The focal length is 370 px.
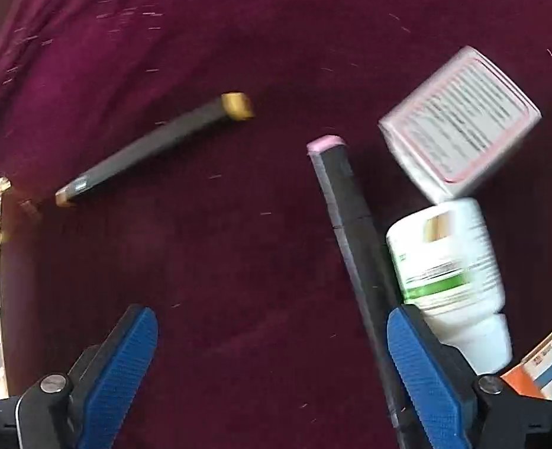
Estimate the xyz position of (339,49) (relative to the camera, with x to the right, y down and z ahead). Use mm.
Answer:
(32, -86, 163)

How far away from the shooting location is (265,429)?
6.03 inches

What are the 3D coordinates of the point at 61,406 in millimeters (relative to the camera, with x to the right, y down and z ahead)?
(-47, 40, 63)

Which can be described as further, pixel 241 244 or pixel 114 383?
pixel 241 244

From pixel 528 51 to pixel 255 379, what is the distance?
0.650ft

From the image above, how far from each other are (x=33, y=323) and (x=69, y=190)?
10.3cm

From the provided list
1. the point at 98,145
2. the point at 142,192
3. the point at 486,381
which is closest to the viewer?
the point at 486,381

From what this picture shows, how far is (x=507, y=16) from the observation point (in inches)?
5.02

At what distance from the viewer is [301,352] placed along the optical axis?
5.98 inches

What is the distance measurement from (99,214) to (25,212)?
0.248 feet

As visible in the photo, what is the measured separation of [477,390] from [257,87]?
16.6 cm

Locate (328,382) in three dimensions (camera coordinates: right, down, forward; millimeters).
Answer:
(23, 67, 145)

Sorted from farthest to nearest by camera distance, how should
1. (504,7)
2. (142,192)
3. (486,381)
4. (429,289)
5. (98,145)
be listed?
(98,145) > (142,192) > (504,7) > (429,289) > (486,381)

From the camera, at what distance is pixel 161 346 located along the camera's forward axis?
0.184 meters

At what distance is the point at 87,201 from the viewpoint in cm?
22.7

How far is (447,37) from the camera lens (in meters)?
0.141

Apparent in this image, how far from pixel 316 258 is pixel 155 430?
0.138 m

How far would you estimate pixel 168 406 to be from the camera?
177mm

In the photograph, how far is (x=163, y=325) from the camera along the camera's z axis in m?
0.185

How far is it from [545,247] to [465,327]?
0.181ft

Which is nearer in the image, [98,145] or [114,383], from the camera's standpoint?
[114,383]

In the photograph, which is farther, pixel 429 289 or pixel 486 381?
pixel 429 289

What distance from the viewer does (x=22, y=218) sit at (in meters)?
0.226
